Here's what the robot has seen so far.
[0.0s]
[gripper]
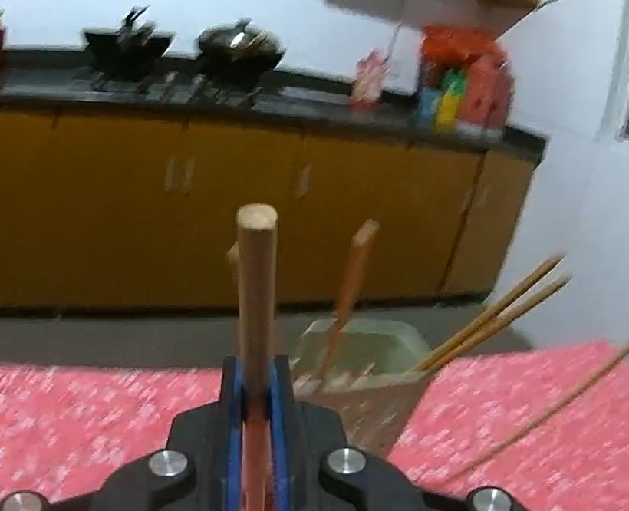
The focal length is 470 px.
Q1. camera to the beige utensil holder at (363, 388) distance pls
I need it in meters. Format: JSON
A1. {"answer_m": 0.30}

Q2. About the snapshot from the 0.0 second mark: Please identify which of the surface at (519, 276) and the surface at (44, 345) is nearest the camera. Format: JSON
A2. {"answer": "surface at (44, 345)"}

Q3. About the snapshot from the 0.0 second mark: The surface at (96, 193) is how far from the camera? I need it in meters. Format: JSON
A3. {"answer_m": 1.28}

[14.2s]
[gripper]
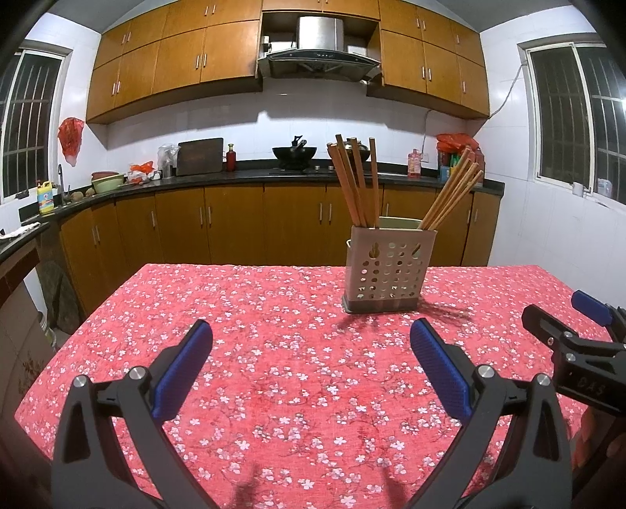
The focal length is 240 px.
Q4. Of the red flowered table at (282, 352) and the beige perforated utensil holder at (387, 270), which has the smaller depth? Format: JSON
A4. {"answer": "red flowered table"}

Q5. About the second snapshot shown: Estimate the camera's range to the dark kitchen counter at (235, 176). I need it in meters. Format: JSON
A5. {"answer_m": 1.42}

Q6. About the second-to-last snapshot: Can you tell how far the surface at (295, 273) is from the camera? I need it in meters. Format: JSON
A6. {"answer_m": 1.71}

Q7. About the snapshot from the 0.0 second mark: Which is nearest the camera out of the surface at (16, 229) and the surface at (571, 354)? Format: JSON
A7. {"answer": "surface at (571, 354)"}

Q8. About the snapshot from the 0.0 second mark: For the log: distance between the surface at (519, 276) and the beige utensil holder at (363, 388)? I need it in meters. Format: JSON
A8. {"answer_m": 2.02}

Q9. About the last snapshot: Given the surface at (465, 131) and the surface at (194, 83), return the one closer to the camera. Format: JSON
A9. {"answer": "surface at (194, 83)"}

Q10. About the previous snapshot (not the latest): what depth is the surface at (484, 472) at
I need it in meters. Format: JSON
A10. {"answer_m": 0.43}

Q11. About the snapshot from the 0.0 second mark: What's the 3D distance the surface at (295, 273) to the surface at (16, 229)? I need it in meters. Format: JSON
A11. {"answer_m": 0.97}

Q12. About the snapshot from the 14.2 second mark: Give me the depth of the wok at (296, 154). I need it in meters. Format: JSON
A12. {"answer_m": 1.51}

